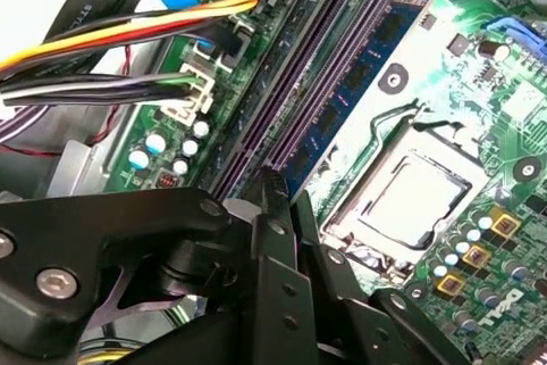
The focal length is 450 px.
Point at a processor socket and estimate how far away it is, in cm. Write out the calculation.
Location: (422, 180)
Opposite edges: (373, 248), (452, 141)
Apparent size = √((452 − 373)² + (248 − 141)²) = 133 px
Actual size ≈ 5.6 cm
Depth = focal length × actual size / apparent size = 450 × 5.6 / 133 = 18.9 cm
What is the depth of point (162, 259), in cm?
11.1
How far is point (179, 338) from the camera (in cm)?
8.1
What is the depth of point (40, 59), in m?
0.12
